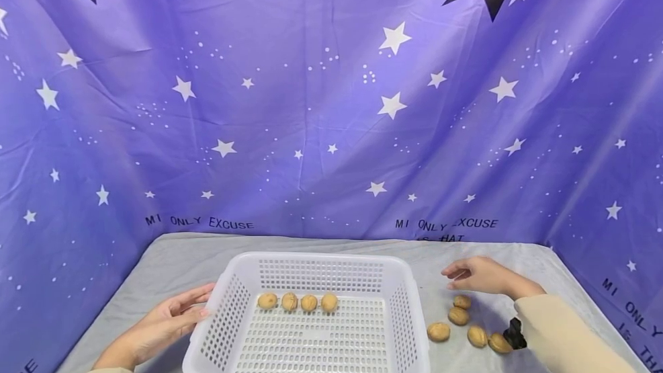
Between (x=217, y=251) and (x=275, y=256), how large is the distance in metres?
0.215

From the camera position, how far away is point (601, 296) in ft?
1.945

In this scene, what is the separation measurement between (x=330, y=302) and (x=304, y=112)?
41.8cm

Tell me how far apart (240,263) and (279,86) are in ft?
1.224

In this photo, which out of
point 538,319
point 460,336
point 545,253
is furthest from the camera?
point 545,253

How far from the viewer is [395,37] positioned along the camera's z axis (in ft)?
1.784

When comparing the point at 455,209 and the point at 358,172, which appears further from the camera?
the point at 455,209

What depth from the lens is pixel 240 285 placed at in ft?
1.966

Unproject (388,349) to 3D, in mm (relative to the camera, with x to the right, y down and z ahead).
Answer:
(101, 322, 531)

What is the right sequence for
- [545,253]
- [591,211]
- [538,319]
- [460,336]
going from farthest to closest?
1. [545,253]
2. [591,211]
3. [460,336]
4. [538,319]

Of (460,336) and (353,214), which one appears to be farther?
(353,214)

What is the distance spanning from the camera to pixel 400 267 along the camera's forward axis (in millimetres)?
584

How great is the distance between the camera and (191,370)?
1.406ft

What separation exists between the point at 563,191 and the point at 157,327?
2.788 ft

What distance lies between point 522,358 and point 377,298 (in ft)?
0.908

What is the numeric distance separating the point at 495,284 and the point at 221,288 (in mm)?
456

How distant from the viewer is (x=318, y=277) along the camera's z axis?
2.078 feet

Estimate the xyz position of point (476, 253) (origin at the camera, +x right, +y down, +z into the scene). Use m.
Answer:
(0.348, 0.176, 0.719)

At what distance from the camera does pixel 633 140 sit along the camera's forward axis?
0.578 metres

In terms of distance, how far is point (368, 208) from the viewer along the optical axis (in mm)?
732

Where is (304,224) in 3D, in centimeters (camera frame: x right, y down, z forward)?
(-6.5, 10.3, 77.4)

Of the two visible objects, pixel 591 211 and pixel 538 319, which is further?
pixel 591 211

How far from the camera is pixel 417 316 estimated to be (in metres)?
0.488
